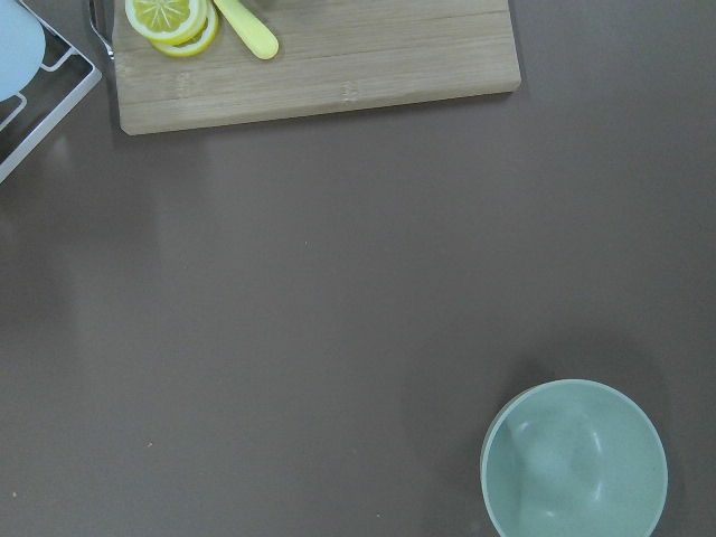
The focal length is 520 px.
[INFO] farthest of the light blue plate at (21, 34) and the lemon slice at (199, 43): the lemon slice
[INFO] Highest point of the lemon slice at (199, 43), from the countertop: 2.2 centimeters
